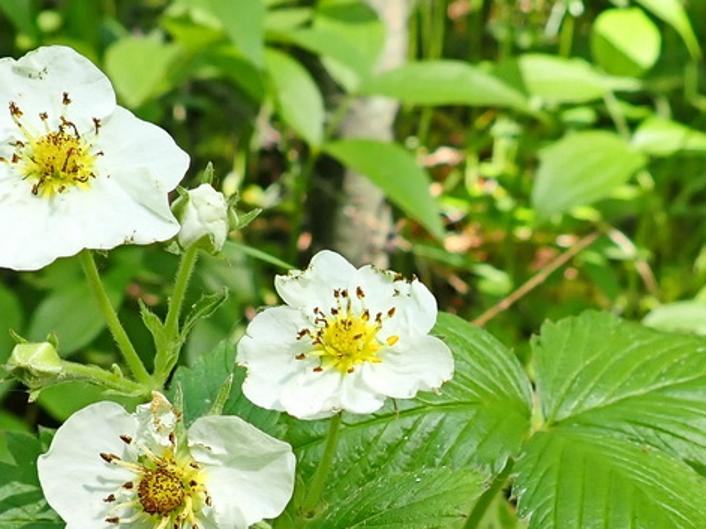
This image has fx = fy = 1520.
### I need the length of the flower stem at (176, 315).
0.5 inches

